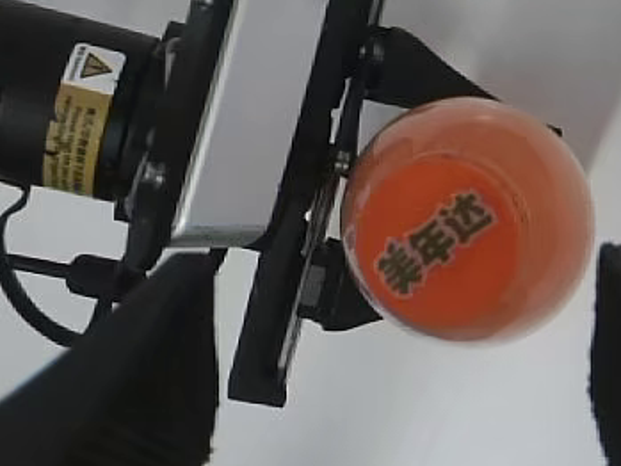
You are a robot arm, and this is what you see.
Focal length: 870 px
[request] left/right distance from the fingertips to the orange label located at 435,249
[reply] Right by 0.5cm
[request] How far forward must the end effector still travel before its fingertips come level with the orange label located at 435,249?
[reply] 2.8cm
